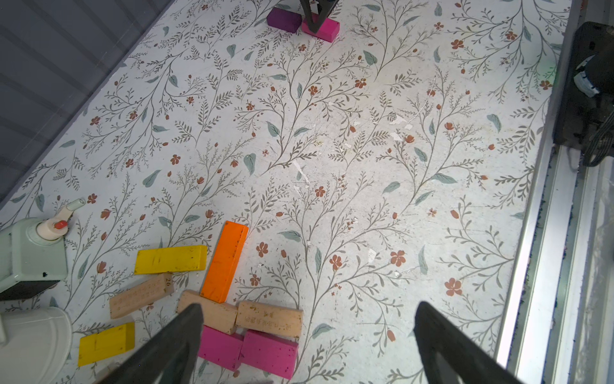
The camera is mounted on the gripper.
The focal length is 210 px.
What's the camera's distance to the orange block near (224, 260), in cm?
26.8 centimeters.
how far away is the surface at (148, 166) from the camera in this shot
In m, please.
0.341 meters.
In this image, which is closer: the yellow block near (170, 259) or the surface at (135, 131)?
The yellow block near (170, 259).
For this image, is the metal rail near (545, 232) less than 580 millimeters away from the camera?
Yes.
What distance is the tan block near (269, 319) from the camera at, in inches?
9.5 inches.
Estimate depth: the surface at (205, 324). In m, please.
0.248 meters.
